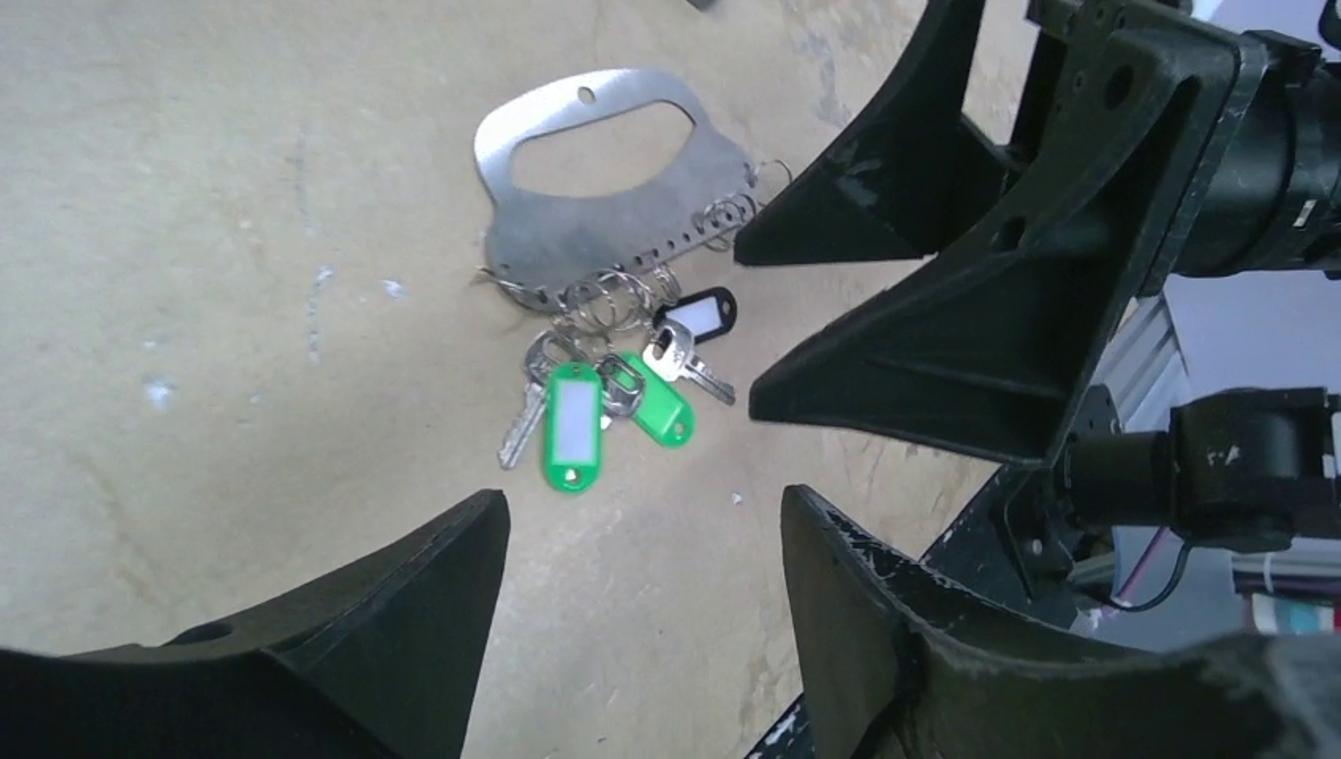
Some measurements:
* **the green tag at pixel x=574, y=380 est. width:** 20 millimetres.
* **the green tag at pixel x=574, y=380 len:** 48 millimetres.
